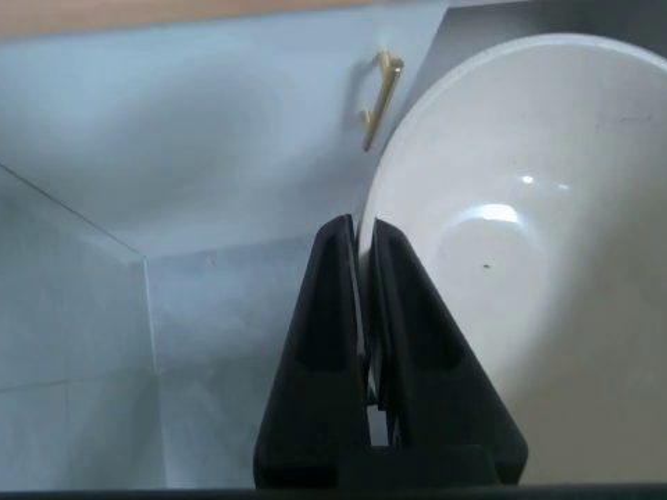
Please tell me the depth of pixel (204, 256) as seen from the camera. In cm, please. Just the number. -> 80.1
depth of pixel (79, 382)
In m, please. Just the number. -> 0.572
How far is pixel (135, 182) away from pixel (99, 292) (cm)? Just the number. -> 25.3
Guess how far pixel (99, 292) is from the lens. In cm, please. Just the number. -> 63.8
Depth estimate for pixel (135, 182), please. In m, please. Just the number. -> 0.464
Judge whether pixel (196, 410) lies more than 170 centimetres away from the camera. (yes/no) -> no
